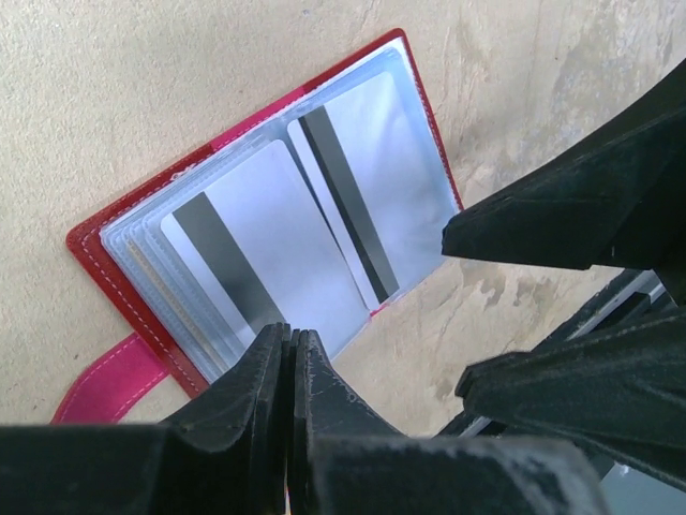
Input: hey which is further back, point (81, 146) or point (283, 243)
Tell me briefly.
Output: The farther one is point (283, 243).
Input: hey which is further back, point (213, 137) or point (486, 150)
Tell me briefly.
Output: The farther one is point (486, 150).
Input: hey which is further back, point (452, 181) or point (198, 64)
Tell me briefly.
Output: The farther one is point (452, 181).
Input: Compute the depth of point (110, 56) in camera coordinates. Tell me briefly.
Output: Approximately 141mm.
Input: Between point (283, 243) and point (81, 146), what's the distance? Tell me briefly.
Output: It's about 74mm.
